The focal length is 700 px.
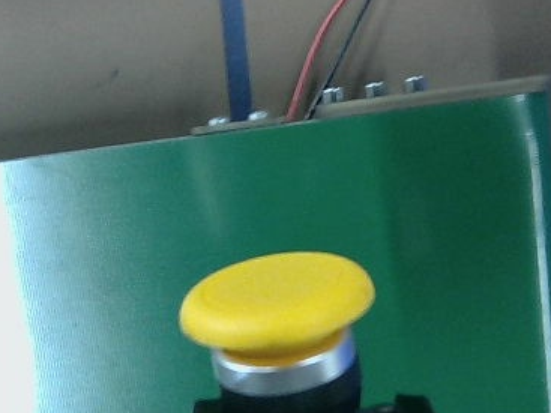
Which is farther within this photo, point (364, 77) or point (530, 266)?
point (364, 77)

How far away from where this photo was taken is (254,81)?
318 mm

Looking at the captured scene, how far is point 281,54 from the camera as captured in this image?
1.038ft

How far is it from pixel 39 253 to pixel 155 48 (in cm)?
11.5

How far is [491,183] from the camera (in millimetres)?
249

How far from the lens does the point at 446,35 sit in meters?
0.312

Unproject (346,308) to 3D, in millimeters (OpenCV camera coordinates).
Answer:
(16, 23, 156)

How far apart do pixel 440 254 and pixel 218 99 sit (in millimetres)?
128

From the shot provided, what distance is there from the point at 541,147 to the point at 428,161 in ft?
0.132

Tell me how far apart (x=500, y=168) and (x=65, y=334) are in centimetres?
16.8

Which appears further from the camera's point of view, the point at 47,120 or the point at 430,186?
the point at 47,120

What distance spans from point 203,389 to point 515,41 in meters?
0.201

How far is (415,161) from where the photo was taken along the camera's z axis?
24.8cm

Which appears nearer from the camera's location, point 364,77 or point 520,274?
point 520,274

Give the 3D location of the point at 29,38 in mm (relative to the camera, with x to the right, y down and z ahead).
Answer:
(-115, -78, 321)

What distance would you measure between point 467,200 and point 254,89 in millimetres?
116

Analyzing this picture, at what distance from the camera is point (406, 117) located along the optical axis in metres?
0.248

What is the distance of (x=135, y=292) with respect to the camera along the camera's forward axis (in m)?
0.253

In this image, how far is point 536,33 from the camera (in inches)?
12.23

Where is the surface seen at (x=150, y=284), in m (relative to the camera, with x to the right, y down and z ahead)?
(-0.045, 0.028, 0.253)

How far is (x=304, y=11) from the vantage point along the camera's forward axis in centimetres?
31.4
